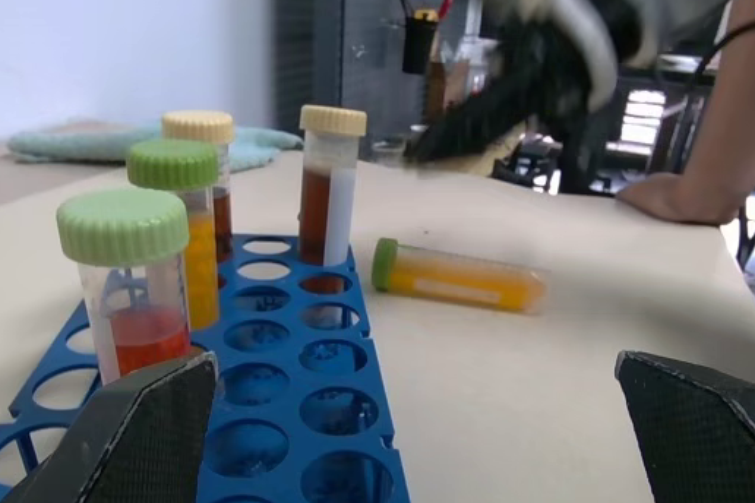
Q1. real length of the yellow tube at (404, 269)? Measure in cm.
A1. 11.1 centimeters.

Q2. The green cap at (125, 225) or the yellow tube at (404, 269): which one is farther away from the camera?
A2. The yellow tube.

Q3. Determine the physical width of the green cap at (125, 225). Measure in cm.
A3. 3.2 centimeters.

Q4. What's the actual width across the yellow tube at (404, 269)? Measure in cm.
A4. 3.2 centimeters.

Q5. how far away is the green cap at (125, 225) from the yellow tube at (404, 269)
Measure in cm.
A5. 24.2 centimeters.

